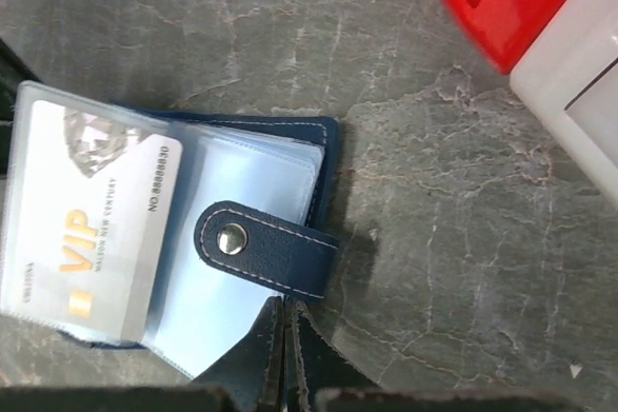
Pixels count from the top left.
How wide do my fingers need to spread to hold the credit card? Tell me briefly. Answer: Best guess: 2.4 in.
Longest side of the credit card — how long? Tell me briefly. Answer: Maybe 3.5 in.
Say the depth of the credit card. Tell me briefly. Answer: 6.4 in from the camera.
